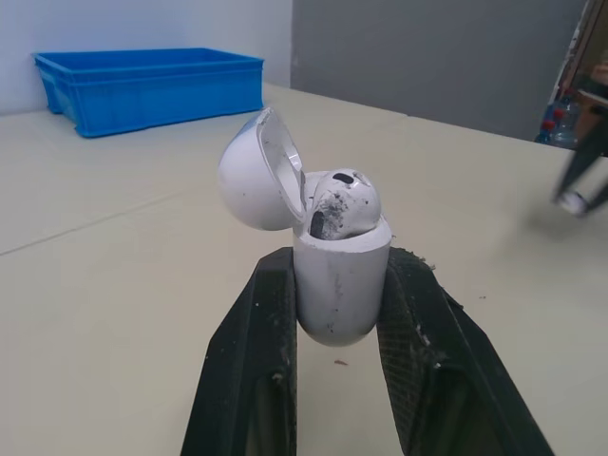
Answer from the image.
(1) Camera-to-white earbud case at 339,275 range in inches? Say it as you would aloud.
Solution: Three inches
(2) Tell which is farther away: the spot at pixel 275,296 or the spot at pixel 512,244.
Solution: The spot at pixel 512,244
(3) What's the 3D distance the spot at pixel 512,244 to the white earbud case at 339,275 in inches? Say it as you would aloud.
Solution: Eleven inches
